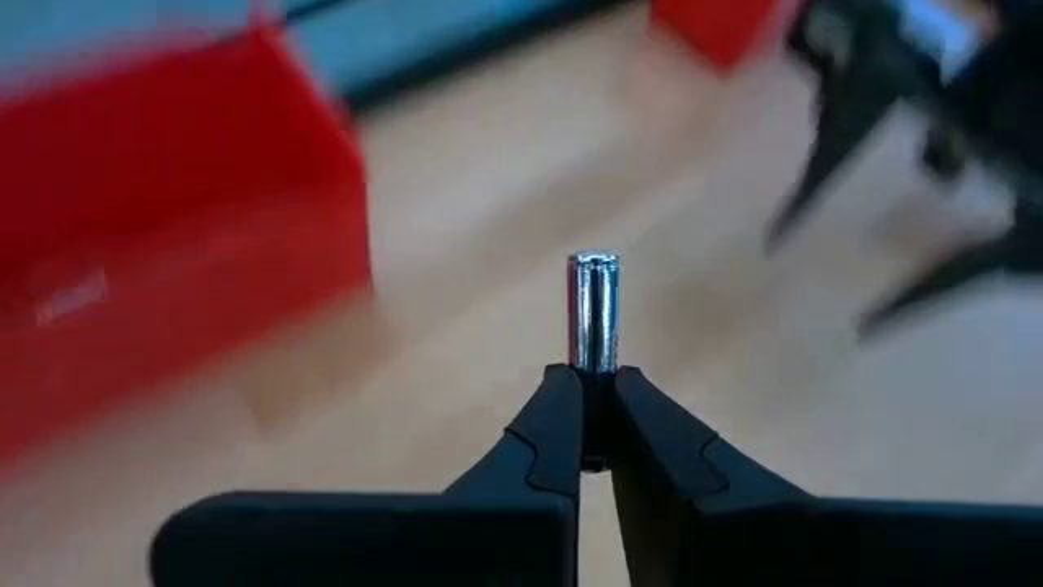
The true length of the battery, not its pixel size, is 22 millimeters.
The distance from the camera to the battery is 97 millimeters.
